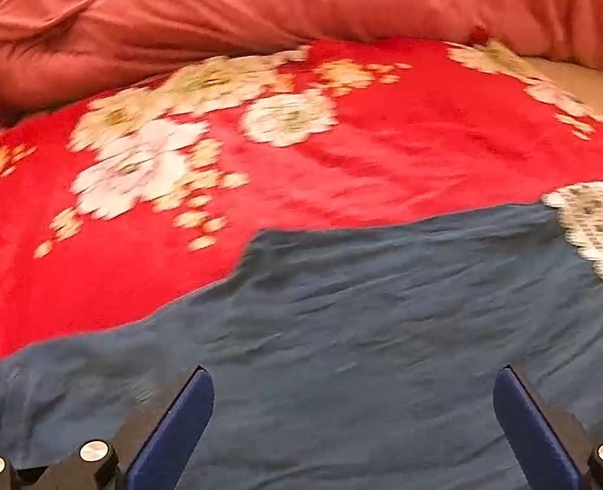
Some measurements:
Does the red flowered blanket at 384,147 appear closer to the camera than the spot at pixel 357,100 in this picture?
Yes.
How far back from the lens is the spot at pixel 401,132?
Roughly 39.3 cm.
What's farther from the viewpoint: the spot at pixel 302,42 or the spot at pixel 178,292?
The spot at pixel 302,42.
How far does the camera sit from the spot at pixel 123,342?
Roughly 23.6 cm.
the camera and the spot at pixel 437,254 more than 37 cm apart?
No.
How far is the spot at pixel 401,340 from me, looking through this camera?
Roughly 21.7 cm.
